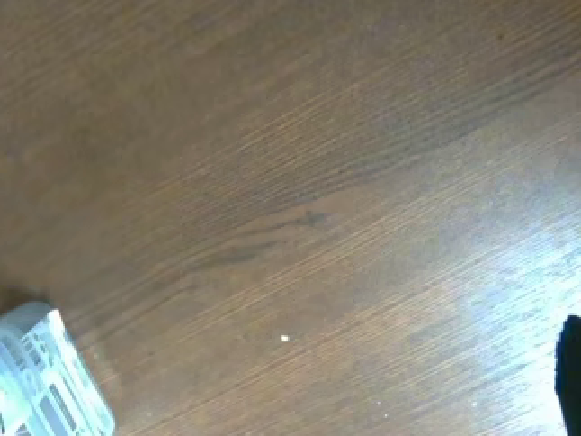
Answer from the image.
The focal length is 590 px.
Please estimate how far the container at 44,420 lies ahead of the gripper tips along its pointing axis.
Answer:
Around 157 millimeters to go.
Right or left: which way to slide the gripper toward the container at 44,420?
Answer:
Confirmed: left.
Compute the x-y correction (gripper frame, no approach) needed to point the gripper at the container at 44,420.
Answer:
Move the gripper 105 millimeters left and 201 millimeters down.
